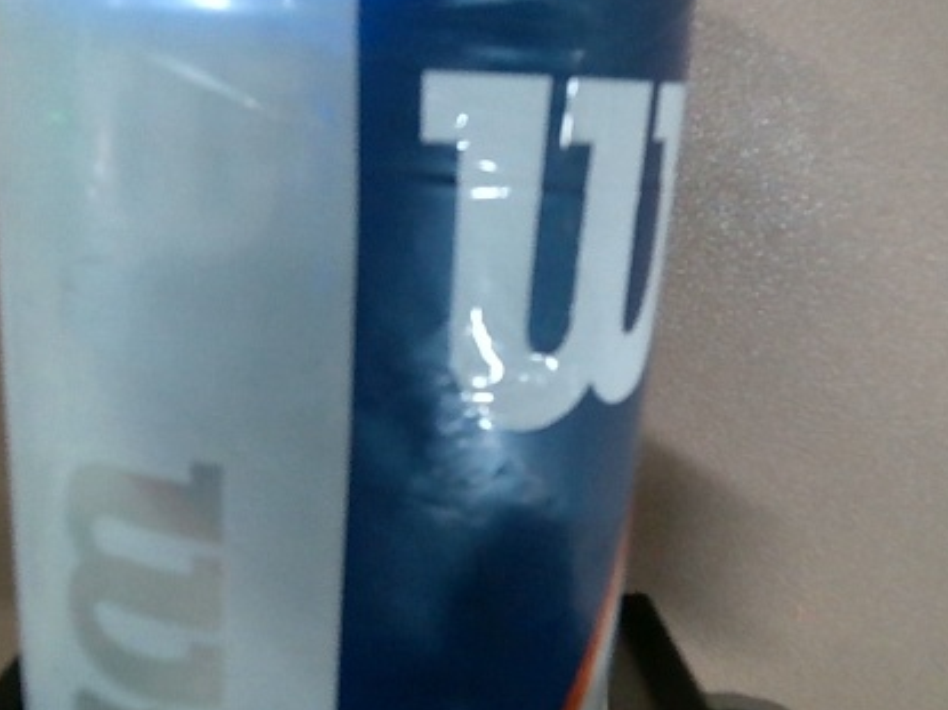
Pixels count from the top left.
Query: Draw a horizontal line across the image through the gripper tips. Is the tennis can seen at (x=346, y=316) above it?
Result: yes
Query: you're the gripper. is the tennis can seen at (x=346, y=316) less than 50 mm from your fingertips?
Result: no
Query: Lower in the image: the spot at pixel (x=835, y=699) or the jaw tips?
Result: the spot at pixel (x=835, y=699)
